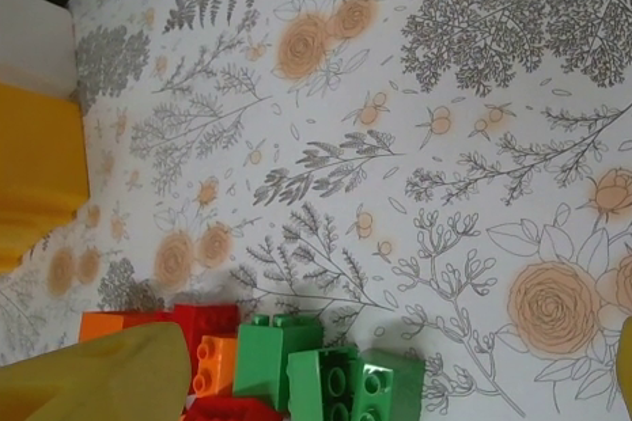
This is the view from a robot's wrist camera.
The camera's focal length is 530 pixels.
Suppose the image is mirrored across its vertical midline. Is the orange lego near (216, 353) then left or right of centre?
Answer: right
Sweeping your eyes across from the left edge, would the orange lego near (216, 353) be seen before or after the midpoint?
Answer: before
